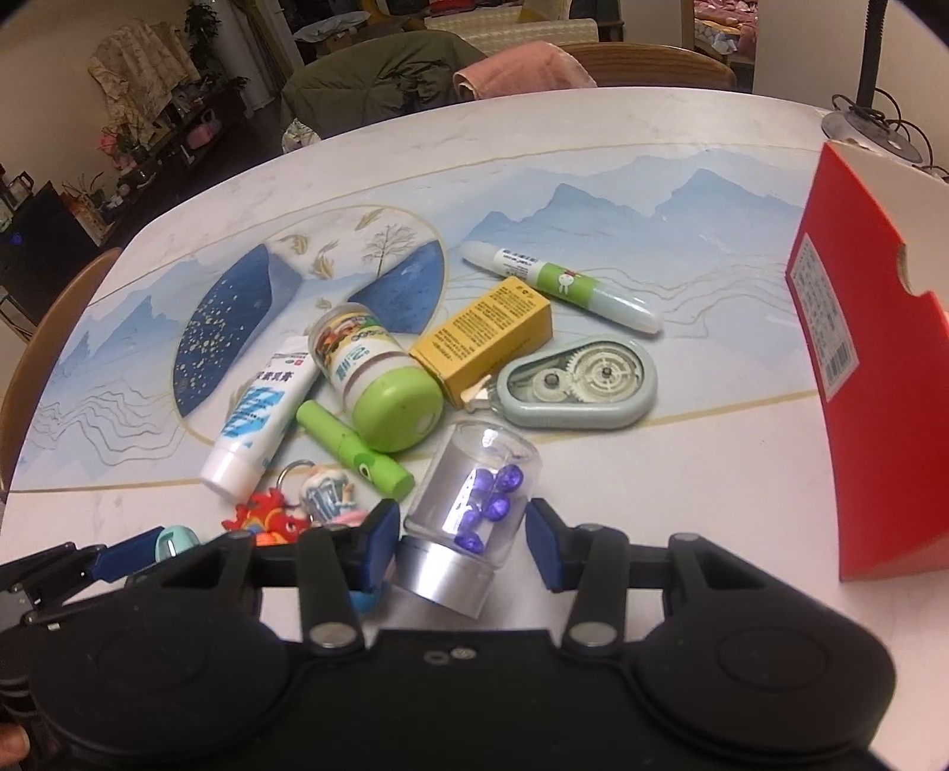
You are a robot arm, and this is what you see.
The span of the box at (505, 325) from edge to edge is 3.6 cm.
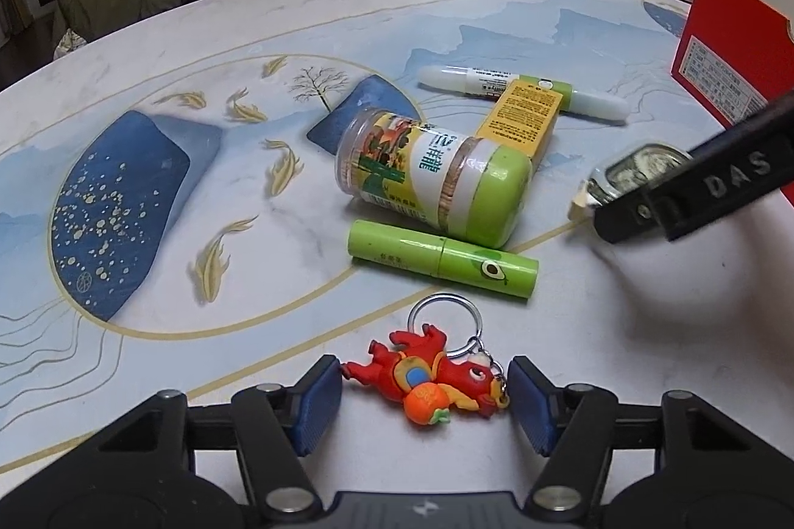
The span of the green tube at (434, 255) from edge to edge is 1.6 cm.
